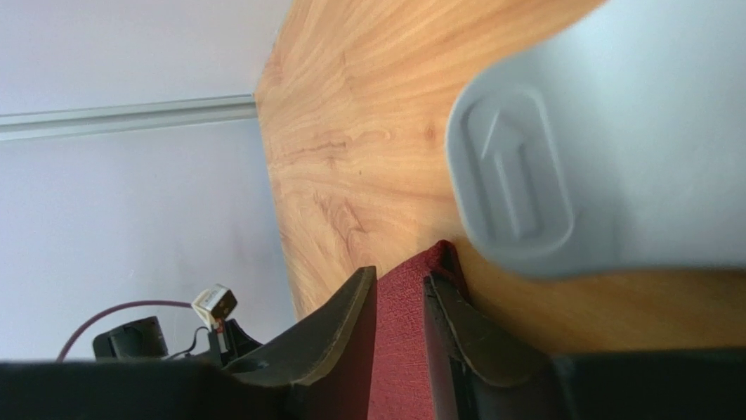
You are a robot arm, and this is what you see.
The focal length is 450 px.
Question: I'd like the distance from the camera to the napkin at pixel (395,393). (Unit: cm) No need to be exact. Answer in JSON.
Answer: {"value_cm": 18}

